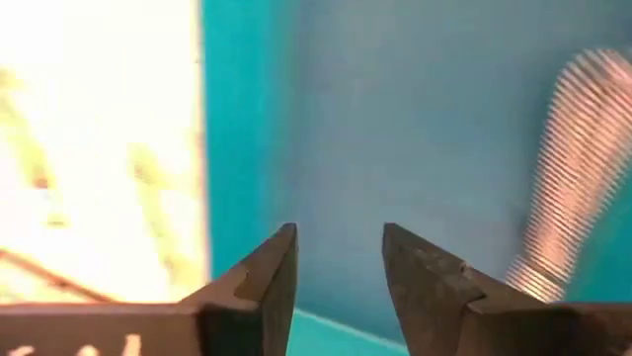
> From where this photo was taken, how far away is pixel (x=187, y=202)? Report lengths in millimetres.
251 millimetres.
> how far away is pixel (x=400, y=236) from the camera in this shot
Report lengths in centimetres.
9.3 centimetres.
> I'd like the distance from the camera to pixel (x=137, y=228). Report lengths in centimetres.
28.6 centimetres.
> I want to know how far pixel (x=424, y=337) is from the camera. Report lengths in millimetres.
76 millimetres.
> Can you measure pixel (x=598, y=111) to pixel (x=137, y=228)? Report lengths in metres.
0.325 metres.
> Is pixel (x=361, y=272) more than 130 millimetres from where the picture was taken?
Yes.
